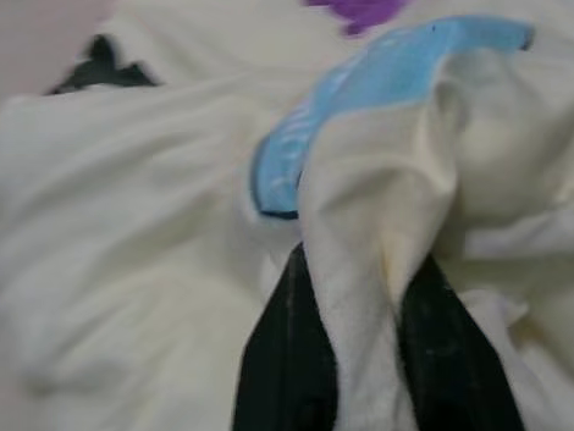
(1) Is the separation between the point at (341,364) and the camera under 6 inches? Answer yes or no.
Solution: yes
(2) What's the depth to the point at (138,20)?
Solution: approx. 17.9 inches
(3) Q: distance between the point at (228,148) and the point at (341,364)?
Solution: approx. 5.3 inches
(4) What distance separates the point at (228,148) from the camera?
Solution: approx. 7.5 inches
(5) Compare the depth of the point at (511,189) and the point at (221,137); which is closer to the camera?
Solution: the point at (511,189)
